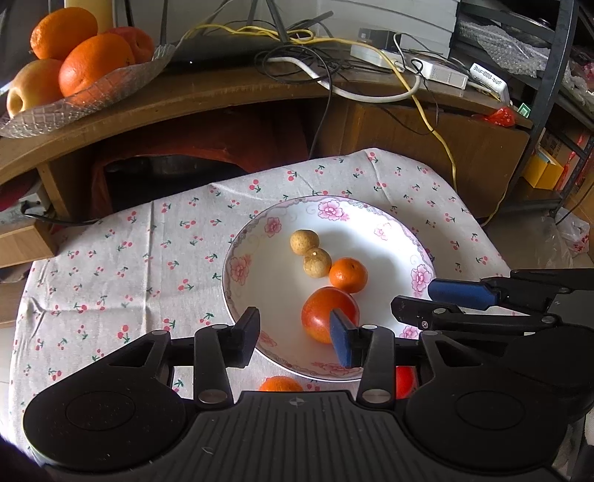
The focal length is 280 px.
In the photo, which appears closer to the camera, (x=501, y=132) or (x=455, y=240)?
(x=455, y=240)

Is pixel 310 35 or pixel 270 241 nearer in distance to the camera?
pixel 270 241

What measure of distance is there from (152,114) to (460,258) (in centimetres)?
36.8

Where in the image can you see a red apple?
(323, 310)

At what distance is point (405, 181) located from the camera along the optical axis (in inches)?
13.56

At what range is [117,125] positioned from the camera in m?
0.21

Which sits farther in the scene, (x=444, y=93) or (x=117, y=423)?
(x=444, y=93)

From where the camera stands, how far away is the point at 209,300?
0.787ft

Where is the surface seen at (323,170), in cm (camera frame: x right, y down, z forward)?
(3.4, -10.0, 33.5)

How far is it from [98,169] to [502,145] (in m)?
0.69

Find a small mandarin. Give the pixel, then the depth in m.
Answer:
(348, 275), 0.229 m

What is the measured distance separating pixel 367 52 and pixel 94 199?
1.740 feet

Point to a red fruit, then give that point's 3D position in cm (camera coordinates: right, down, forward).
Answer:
[404, 378], at (7.8, 9.3, 17.5)

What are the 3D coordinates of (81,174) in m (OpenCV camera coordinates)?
(-0.299, -0.105, 0.290)

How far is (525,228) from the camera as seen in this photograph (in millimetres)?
733

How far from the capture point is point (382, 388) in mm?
62

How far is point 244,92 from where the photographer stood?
0.25m

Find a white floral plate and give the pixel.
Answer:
(386, 226)

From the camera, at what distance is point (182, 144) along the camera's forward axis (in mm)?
330

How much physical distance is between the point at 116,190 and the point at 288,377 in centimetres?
33.8

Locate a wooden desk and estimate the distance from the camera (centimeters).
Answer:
[223,93], 24.3 centimeters

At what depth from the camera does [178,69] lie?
0.30m

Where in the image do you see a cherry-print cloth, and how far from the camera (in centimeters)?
(123, 260), 26.1 centimeters
